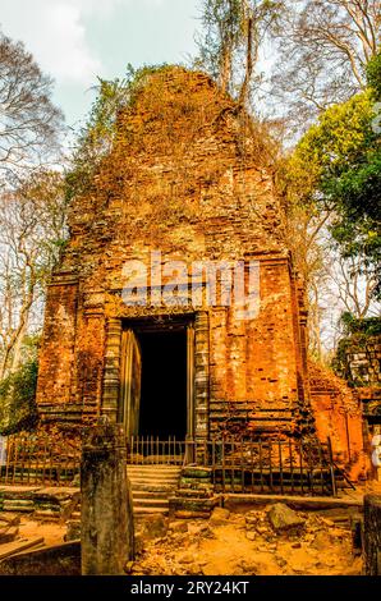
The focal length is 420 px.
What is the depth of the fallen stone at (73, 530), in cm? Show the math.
Endpoints: (72, 520), (72, 541)
Physical size ~ 23.0 cm
Size in the image = 541 - 520 = 21 px
Distance from the camera = focal length * physical size / size in the image = 420 * 23.0 / 21 = 460.0 cm
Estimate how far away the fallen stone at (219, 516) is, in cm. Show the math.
Endpoints: (210, 516), (229, 516)
Physical size ~ 26.8 cm
Size in the image = 229 - 210 = 19 px
Distance from the camera = focal length * physical size / size in the image = 420 * 26.8 / 19 = 592.4 cm
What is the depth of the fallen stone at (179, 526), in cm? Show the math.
Endpoints: (168, 526), (187, 526)
Physical size ~ 23.8 cm
Size in the image = 187 - 168 = 19 px
Distance from the camera = focal length * physical size / size in the image = 420 * 23.8 / 19 = 526.1 cm
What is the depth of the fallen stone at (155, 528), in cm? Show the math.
Endpoints: (142, 526), (168, 526)
Physical size ~ 30.3 cm
Size in the image = 168 - 142 = 26 px
Distance from the camera = focal length * physical size / size in the image = 420 * 30.3 / 26 = 489.5 cm
